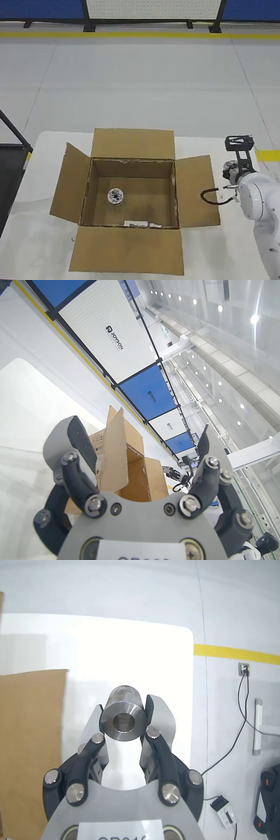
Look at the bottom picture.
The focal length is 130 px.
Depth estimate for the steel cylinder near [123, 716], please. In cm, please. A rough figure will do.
About 11 cm from the camera.

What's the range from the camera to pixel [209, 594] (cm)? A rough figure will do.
The depth is 113 cm.

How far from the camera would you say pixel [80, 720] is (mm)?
The depth is 314 mm.

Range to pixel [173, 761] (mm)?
About 74 mm.

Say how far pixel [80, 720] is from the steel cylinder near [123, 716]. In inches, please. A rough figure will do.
Somewhere around 10 in.

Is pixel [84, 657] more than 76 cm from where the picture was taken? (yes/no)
No.

